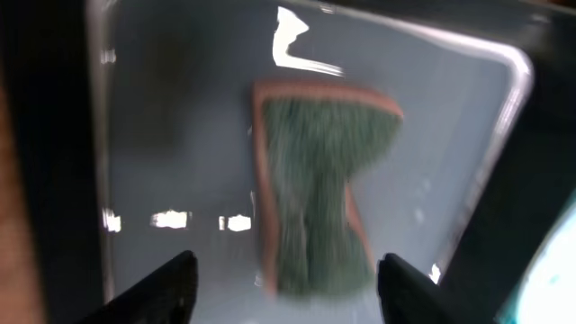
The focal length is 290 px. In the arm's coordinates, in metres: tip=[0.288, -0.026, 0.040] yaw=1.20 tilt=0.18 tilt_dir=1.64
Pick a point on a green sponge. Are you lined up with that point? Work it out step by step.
Green sponge: pixel (319, 198)
Going straight down, the gripper lands at: (273, 208)
Gap right in the image: about 0.021 m
Gap up in the image: about 0.005 m
Image right, in the arm's axes = (cos(yaw), sin(yaw)) = (cos(1.20), sin(1.20)) = (0.362, 0.932)
Image up, in the arm's axes = (-sin(yaw), cos(yaw)) = (-0.932, 0.362)
Move = gap right * image right + gap up * image up = 0.021 * (0.362, 0.932) + 0.005 * (-0.932, 0.362) = (0.003, 0.021) m
Target = tip + move = (0.288, -0.026) + (0.003, 0.021) = (0.291, -0.005) m
Distance to move = sqrt(0.003^2 + 0.021^2) = 0.021 m
Lined up (within 0.02 m)? 0.021 >= 0.02, so no
